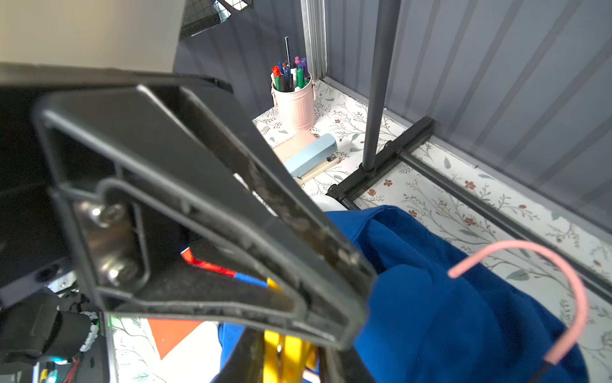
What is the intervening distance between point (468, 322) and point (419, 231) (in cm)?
9.4

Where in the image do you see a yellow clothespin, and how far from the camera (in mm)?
[281,351], 73 mm

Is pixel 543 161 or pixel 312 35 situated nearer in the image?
pixel 543 161

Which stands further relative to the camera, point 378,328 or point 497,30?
point 497,30

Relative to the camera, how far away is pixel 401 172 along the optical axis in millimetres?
448

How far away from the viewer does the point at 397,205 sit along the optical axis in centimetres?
41.1

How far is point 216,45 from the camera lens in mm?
513

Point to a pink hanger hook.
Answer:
(581, 302)

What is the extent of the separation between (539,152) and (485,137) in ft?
0.265

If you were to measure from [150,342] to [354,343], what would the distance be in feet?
1.252

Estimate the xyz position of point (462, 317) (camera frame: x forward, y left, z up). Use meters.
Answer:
(0.138, -0.107, -0.077)

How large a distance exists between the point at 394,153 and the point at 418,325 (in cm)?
35.7

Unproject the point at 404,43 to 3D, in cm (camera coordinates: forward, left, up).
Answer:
(45.7, -23.0, 28.6)

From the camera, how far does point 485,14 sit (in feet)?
1.087

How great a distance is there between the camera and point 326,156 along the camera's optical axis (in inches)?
17.84

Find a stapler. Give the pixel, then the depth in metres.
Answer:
[311,156], 0.436 metres

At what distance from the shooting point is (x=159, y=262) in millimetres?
69

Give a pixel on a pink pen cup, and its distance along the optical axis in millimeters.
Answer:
[294,103], 489 millimeters

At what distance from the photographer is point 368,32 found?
1.675 feet

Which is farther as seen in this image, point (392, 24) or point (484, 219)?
point (484, 219)

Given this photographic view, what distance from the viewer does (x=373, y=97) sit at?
301mm
